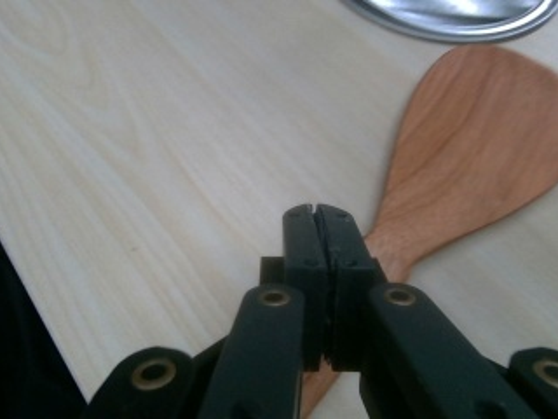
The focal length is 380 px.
[request] i need the depth for the spot at pixel <400, 63>
Measure in millimetres. Digits only.
[reply] 190
[request] distance camera the spot at pixel <471, 171>
Measure in millimetres. Digits only.
[reply] 159
[request] From the camera's point of view, is the spatula at <485, 149> more than 270 mm away? True or false? Don't guess: give 'none' if it isn't shown.
[reply] false
